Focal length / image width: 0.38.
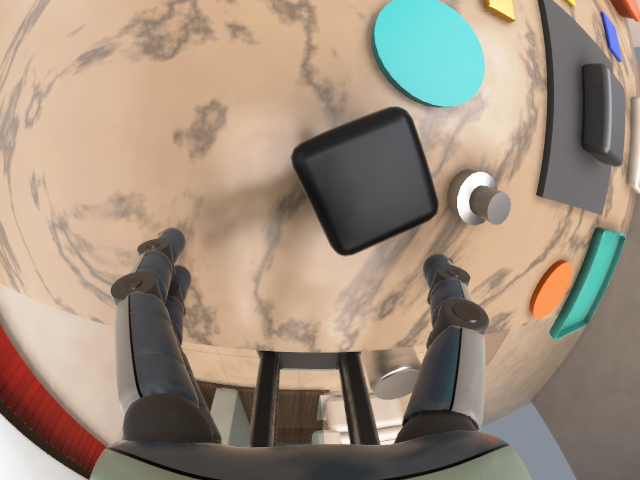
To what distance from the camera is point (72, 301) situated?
16.4cm

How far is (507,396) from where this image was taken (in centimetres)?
211.1

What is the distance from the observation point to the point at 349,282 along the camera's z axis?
0.546 ft

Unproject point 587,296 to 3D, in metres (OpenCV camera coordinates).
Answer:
(0.424, 0.090, 0.215)

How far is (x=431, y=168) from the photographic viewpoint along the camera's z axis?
0.138 metres

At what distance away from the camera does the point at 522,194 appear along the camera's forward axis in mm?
148

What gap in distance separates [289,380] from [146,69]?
1724 millimetres

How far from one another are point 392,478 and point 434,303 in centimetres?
8.4

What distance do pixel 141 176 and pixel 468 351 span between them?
190mm

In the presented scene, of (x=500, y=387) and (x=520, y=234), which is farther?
(x=500, y=387)

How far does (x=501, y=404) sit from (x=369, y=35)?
4.037 m

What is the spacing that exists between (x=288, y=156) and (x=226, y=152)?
0.119 ft

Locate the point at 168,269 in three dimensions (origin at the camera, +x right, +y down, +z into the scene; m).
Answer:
(-0.062, 0.012, 0.087)

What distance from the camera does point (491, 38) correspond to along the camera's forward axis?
0.330 ft

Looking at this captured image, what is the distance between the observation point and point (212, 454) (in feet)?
0.081

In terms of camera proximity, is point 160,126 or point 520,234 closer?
point 160,126

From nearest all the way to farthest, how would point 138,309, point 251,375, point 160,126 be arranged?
point 138,309, point 160,126, point 251,375

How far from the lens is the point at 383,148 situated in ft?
0.265

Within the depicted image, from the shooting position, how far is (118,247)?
0.145 m

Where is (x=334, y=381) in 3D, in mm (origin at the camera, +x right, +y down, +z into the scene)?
(99, 968, 1492)

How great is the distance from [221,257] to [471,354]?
0.147m

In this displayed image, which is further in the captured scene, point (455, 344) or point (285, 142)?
point (285, 142)

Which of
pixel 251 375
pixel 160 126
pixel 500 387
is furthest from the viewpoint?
pixel 500 387
